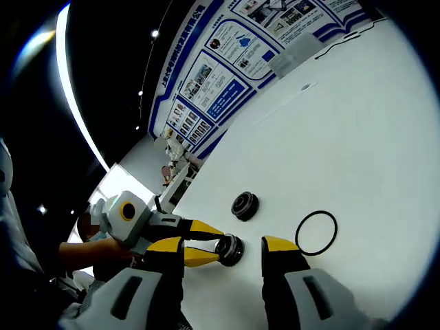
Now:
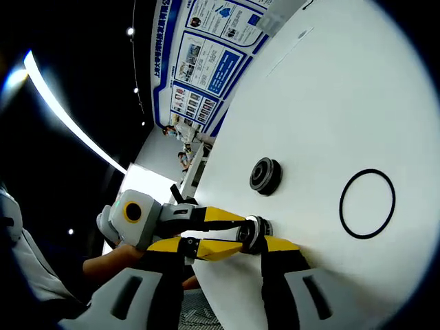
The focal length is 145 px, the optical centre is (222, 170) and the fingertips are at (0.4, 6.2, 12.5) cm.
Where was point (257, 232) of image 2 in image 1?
[232, 246]
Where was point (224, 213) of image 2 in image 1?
[207, 227]
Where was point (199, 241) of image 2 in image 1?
[184, 247]
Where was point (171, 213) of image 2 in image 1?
[159, 219]
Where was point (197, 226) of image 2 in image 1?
[183, 235]
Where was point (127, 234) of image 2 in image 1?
[119, 229]
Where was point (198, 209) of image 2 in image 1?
[185, 220]
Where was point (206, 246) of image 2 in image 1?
[189, 252]
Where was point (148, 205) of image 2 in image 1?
[141, 208]
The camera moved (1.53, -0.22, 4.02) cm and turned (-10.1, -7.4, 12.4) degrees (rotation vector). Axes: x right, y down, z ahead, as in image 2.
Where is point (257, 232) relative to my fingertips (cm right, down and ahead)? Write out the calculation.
Match in image 1: (232, 246)
Lens distortion: too large to triangulate
Depth ≈ 12.4 cm
Right of the camera ≈ 3.2 cm
Down from the camera ≈ 5.8 cm
From the fingertips = (right, down, depth) - fingertips = (3.2, 5.8, 12.4) - (0.4, 6.2, 12.5) = (2.8, -0.4, -0.1) cm
Between the fingers? maybe
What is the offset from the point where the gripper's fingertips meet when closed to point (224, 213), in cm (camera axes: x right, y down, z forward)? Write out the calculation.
Match in image 1: (207, 227)
Lens distortion: too large to triangulate
Depth ≈ 15.6 cm
Right of the camera ≈ 0.2 cm
Down from the camera ≈ 4.8 cm
From the fingertips = (right, down, depth) - fingertips = (0.2, 4.8, 15.6) - (0.4, 6.2, 12.5) = (-0.2, -1.4, 3.1) cm
Between the fingers? no
